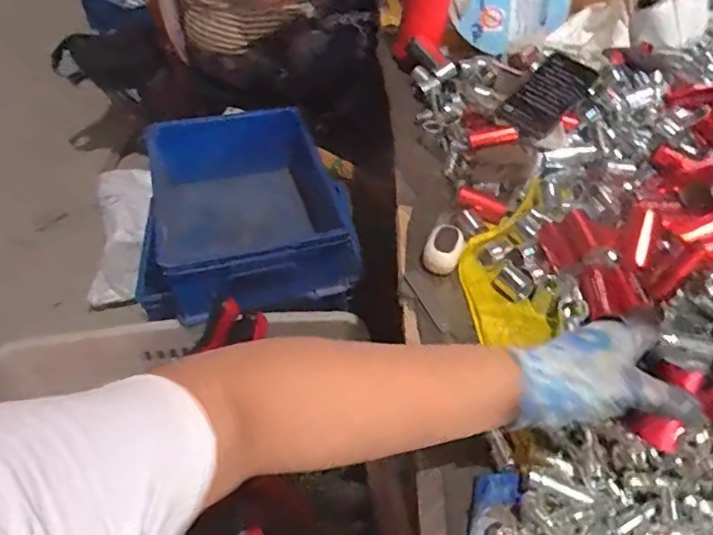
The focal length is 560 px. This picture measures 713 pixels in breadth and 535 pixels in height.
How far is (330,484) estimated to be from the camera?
2.847 feet

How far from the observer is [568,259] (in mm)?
631

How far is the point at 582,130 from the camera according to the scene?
798 millimetres

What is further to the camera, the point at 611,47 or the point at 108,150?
the point at 108,150

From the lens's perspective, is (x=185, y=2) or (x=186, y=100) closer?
(x=185, y=2)

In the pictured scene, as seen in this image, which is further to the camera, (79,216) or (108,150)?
(108,150)

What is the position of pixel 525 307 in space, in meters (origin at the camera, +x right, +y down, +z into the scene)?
(0.183, 0.043, 0.612)

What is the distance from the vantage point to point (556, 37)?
906 millimetres

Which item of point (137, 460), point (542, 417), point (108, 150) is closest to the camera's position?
point (137, 460)

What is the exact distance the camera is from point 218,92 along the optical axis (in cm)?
157.7

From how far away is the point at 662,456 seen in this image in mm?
454

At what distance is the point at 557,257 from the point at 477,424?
12.27 inches

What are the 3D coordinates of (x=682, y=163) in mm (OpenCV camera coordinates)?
(386, -123, 671)

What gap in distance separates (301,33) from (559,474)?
1.28 m

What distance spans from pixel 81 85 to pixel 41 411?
1578 millimetres

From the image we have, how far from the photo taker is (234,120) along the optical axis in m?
1.08

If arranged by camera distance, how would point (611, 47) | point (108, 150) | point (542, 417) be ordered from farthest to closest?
point (108, 150) → point (611, 47) → point (542, 417)

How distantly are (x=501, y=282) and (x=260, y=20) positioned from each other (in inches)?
39.11

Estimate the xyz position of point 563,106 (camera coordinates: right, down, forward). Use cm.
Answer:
(28.3, -22.1, 77.1)

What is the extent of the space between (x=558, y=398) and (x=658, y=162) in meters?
0.45

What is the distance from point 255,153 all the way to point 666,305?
82.1 cm

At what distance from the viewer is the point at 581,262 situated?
61.2cm

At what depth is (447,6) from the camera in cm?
94.8
